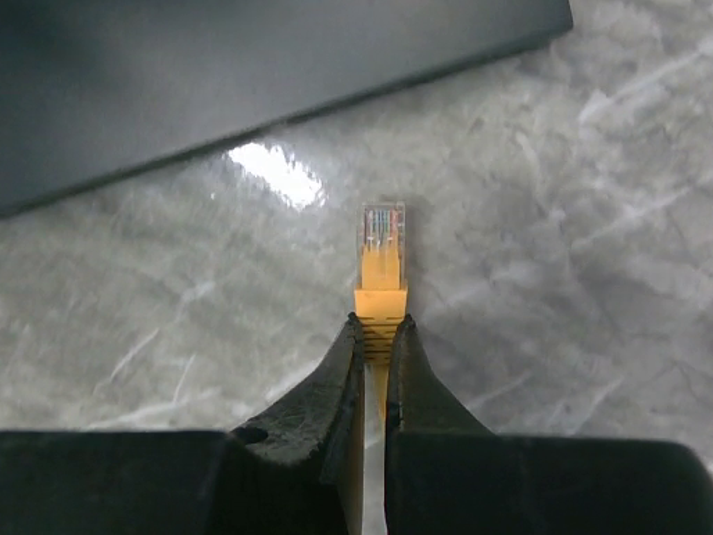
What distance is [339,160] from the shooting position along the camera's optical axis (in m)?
0.141

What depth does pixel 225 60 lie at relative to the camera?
121mm

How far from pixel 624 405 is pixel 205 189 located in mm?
130

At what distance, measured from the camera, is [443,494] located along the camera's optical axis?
32 millimetres

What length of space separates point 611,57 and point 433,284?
0.071 m

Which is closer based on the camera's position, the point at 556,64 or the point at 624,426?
the point at 556,64

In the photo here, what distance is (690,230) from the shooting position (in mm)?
132

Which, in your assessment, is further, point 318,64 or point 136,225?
point 136,225

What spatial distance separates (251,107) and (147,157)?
26mm

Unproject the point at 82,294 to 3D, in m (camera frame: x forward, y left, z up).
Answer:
(0.163, 0.079, -0.008)

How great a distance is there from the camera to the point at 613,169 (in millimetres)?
131

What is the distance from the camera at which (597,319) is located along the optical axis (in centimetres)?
14.2

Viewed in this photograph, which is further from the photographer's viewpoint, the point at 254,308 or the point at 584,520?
the point at 254,308

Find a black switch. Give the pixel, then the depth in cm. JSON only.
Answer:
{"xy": [224, 50], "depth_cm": 12.0}

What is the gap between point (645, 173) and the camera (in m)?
0.130

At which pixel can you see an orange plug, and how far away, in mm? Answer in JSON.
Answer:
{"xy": [382, 251], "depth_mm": 132}

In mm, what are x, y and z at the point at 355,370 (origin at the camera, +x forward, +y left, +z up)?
(111, 0, -21)

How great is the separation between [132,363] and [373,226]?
0.088 meters

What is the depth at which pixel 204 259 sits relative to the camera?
6.08 inches
